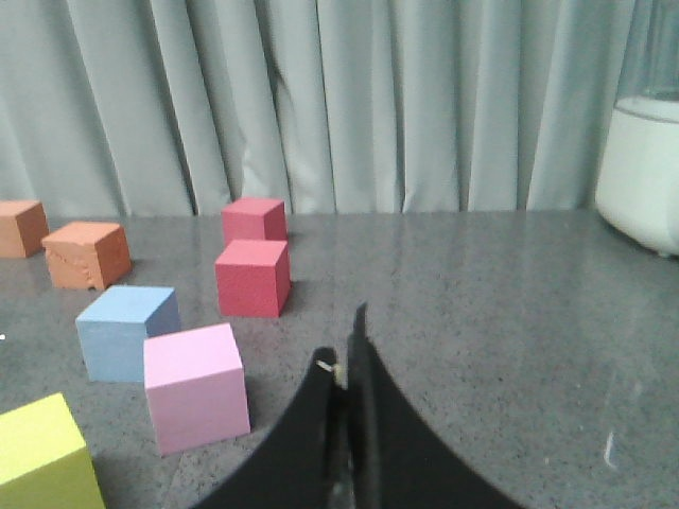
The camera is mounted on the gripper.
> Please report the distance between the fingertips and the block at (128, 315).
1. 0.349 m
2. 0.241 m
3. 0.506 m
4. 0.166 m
1. 0.349 m
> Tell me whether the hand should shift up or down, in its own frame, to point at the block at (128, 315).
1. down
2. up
1. down
